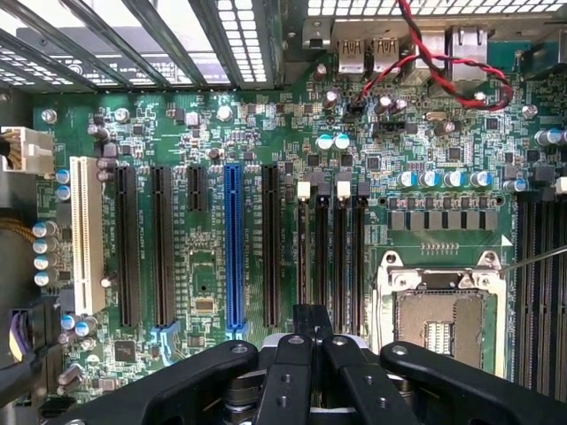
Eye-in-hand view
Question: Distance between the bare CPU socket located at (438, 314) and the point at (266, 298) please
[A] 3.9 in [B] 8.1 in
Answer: A

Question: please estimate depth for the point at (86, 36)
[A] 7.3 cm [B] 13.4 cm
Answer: B

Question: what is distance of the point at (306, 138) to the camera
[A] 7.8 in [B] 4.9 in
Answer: A

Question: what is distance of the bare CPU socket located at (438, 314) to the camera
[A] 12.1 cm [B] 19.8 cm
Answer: B

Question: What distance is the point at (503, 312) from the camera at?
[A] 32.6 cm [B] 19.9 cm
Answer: B

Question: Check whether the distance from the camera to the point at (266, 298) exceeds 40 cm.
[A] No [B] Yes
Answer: A

